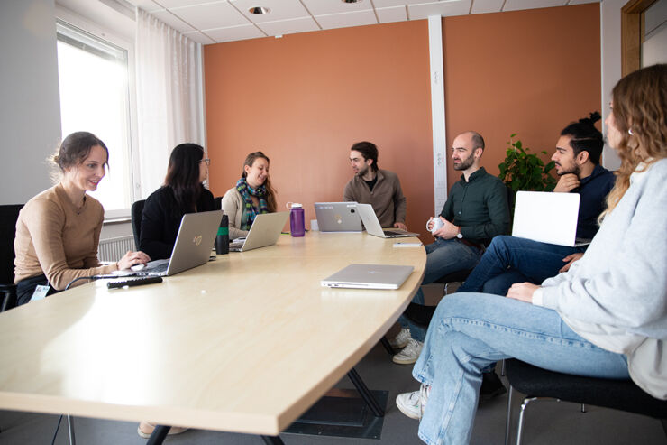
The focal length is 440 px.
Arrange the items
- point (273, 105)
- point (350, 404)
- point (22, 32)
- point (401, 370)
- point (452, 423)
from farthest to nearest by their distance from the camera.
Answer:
point (273, 105), point (22, 32), point (401, 370), point (350, 404), point (452, 423)

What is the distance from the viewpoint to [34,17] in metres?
3.20

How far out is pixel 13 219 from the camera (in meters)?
2.20

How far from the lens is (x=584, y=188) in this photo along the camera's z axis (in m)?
2.58

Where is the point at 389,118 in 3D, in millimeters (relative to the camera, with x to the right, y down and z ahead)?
(613, -1127, 4828)

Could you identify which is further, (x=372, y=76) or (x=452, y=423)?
(x=372, y=76)

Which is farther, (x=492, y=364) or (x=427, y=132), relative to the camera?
(x=427, y=132)

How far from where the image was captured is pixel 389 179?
4270mm

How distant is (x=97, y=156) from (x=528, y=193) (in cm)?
214

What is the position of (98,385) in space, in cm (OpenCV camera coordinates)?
(-38, 26, 71)

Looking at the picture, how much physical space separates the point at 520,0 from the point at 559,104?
3.51 ft

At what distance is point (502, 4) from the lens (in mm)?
4305

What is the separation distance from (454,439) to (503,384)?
1.07 metres

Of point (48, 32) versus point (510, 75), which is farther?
point (510, 75)

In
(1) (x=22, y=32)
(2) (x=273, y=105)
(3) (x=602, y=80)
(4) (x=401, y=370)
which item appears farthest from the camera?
(2) (x=273, y=105)

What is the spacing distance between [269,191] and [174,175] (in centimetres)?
93

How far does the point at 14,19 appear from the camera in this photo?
3.05m

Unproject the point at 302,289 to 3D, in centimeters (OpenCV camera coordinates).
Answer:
(-9, 20, 135)

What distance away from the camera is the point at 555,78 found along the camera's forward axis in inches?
175

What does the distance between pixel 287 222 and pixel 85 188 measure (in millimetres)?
2032

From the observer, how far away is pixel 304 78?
5020 mm

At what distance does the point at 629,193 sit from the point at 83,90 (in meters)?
4.49

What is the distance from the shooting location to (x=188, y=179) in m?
2.57
